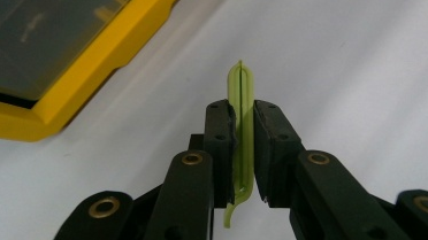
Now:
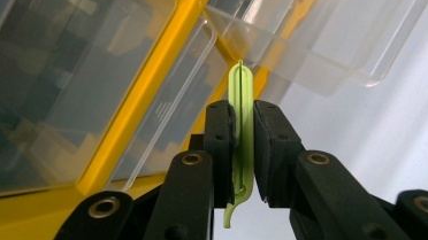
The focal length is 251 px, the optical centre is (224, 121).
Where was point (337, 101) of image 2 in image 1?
[298, 34]
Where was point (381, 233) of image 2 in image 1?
on the gripper
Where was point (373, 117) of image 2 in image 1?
[351, 67]
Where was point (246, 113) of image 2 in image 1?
moved
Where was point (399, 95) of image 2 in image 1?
[397, 38]
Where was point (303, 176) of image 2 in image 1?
on the gripper
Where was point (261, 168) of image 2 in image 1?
on the gripper
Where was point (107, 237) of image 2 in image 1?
on the gripper
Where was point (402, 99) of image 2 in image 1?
[400, 44]
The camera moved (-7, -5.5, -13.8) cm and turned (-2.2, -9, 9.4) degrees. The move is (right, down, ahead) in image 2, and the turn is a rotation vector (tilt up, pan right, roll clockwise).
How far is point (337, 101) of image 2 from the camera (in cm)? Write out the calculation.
Same point in image 1: (298, 34)
Lens distortion: small
Corrected for the turn = (298, 34) rotated by (2.2, 9, -9.4) degrees = (327, 3)
Parallax in y = 3 - 101 = -98 px
Pixels from centre = 3 - 121 = -118 px
Depth = (focal length × move down - pixels from centre × move ahead) / parallax = (251 × (-5.5) - (-118) × (-13.8)) / (-98) = (-1380.5 - 1628.4) / (-98) = -3008.9 / (-98) = 30.7 cm
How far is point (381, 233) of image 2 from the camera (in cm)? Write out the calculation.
Same point in image 1: it moves with the camera, so can't triangulate
Depth by eye ≈ 5.0 cm
